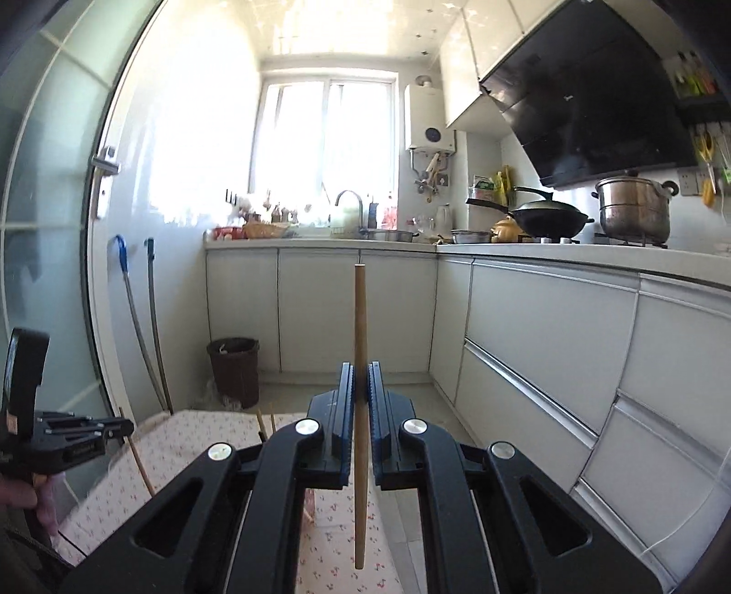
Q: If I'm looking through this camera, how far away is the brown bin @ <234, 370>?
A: 3.7 feet
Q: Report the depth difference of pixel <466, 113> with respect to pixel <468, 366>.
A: 0.7 feet
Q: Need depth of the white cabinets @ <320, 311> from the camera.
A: 4.5 feet
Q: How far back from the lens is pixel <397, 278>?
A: 4.6 feet
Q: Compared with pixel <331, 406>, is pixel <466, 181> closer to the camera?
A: no
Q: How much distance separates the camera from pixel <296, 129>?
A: 5.9 feet
